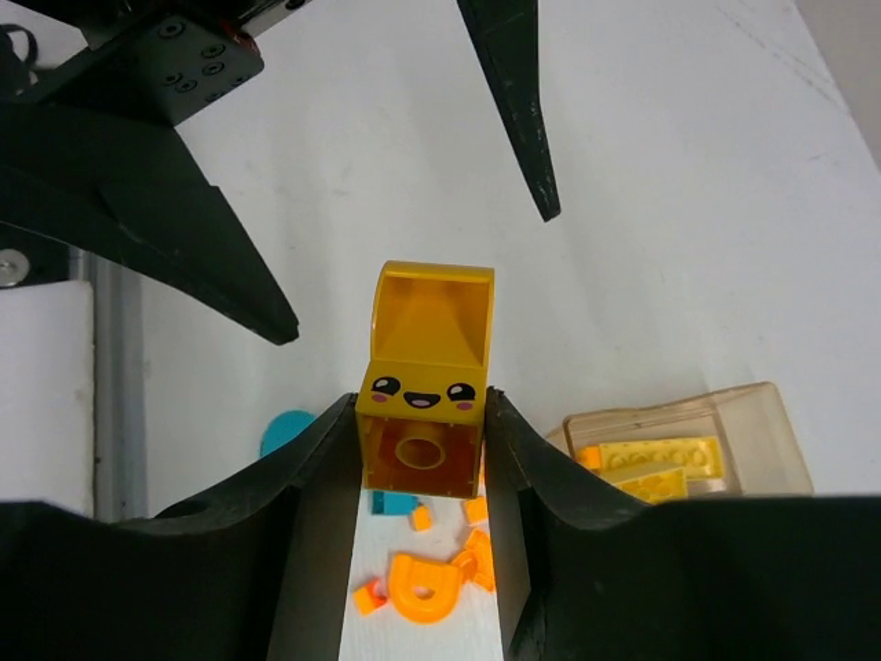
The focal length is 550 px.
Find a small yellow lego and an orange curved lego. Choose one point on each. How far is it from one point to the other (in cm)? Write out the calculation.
Small yellow lego: pixel (420, 405), depth ≈ 13.5 cm
Orange curved lego: pixel (423, 585), depth ≈ 36.3 cm
Difference in the image plane ≈ 15.1 cm
Depth difference = 36.3 - 13.5 = 22.8 cm
Distance = √(difference in the image plane² + depth difference²) = √(15.1² + 22.8²) = 27.3 cm
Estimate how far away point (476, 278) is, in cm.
15.1
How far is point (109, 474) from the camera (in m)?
0.369
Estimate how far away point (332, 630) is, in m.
0.102
